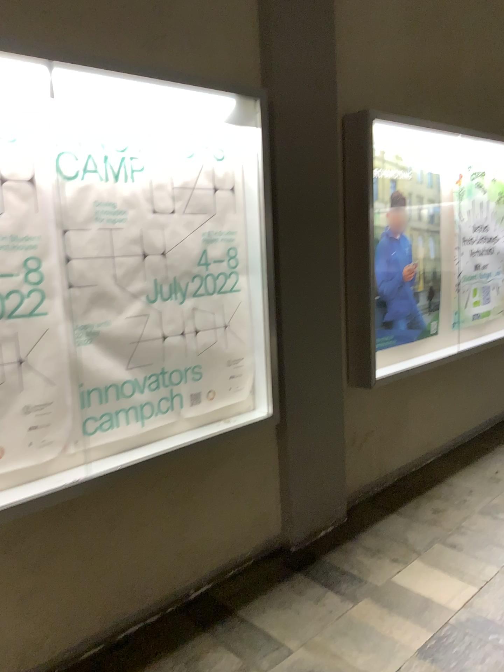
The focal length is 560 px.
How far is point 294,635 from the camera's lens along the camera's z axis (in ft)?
7.38

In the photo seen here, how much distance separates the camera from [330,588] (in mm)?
2551

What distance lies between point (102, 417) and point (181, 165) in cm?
105

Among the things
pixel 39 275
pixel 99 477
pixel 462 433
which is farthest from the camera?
pixel 462 433

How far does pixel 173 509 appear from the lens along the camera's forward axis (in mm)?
2436

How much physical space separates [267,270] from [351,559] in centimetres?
148

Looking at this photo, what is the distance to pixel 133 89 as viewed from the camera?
77.3 inches

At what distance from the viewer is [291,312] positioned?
2727 mm

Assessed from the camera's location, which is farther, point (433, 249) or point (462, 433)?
point (462, 433)

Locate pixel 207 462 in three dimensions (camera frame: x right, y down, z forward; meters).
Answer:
(-0.20, 0.61, 2.55)

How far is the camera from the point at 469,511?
314 cm

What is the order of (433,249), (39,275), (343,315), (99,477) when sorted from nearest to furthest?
(39,275), (99,477), (343,315), (433,249)

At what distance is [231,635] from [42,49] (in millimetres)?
2280

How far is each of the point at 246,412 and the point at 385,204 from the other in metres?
1.50

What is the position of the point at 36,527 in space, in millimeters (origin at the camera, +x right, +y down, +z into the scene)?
(-770, 716, 2012)

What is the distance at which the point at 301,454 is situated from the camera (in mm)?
2863

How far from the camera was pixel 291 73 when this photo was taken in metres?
2.59

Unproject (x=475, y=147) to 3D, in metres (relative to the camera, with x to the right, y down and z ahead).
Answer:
(1.49, -1.20, 3.71)

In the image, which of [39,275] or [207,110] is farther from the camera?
[207,110]

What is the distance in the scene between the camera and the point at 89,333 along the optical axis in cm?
206

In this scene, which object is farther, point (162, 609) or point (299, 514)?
point (299, 514)

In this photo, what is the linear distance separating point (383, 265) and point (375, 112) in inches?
33.4

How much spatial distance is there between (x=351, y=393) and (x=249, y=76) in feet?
5.83
